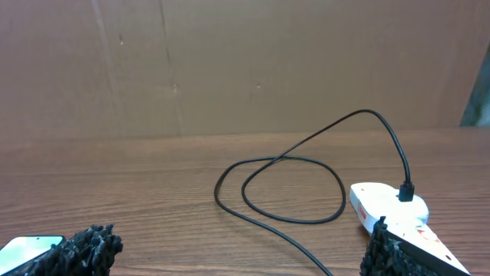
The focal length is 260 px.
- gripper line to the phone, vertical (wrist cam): 0.18 meters down.
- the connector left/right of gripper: Right.
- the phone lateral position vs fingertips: 0.27 meters to the left.
